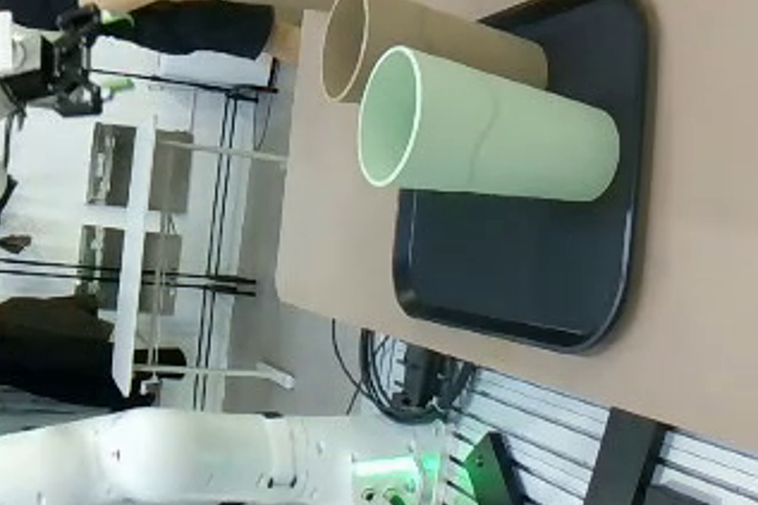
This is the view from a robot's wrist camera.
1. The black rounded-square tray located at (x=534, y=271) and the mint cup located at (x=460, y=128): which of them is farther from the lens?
black rounded-square tray
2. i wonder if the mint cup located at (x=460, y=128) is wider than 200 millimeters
no
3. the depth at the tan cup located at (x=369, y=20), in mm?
556
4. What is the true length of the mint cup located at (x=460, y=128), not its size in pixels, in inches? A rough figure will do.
7
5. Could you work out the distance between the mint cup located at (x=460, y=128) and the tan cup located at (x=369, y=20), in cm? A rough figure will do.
12
